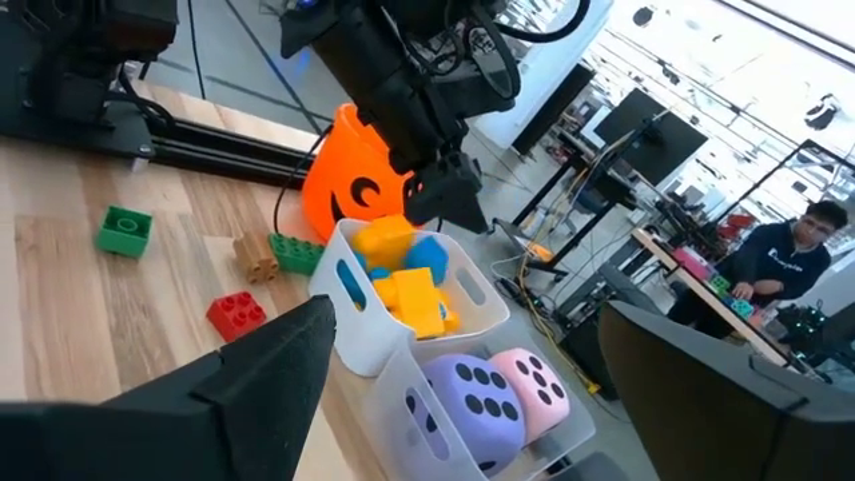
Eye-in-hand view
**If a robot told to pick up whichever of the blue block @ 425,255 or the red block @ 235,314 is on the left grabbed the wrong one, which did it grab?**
the blue block

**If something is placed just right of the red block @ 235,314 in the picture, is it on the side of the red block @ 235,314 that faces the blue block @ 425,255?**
yes

